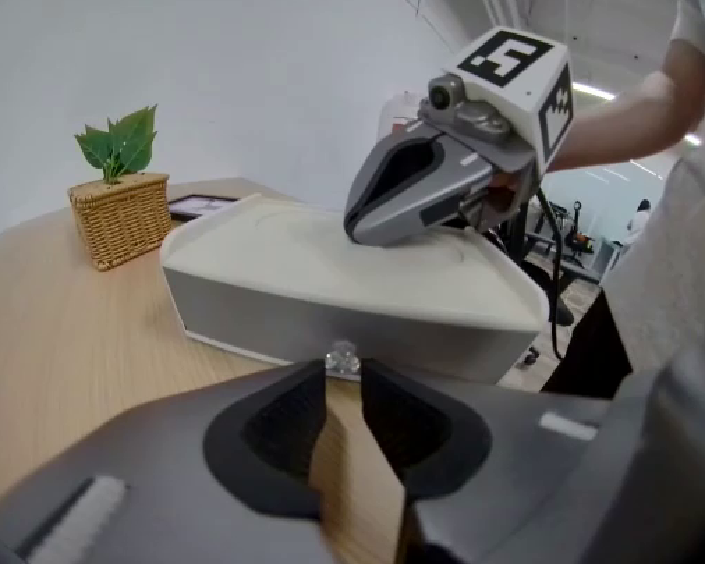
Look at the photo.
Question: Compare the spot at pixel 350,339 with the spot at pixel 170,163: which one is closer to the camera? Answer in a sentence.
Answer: That would be the spot at pixel 350,339.

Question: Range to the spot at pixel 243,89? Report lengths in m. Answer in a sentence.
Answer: The depth is 0.564 metres.

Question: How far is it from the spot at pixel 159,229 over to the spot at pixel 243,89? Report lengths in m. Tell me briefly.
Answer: 0.784 metres

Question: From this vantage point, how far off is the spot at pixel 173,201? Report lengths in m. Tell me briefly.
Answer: 0.382 metres.

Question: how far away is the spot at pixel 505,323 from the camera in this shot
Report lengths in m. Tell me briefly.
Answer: Approximately 0.107 metres.

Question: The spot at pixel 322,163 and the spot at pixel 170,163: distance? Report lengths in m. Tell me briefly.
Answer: Around 0.746 metres, point to point.

